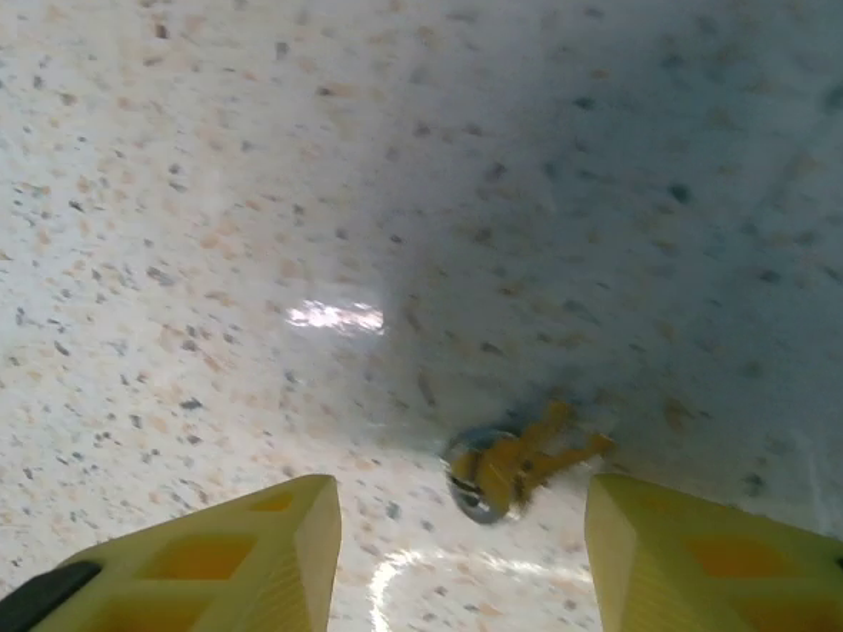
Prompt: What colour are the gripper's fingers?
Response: yellow

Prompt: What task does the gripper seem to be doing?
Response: It seems to be picking up or setting down a small metal ring with brass-coloured pieces on a speckled surface.

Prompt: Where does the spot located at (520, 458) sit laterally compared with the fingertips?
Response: right 1.0 centimeters

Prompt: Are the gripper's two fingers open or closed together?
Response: open

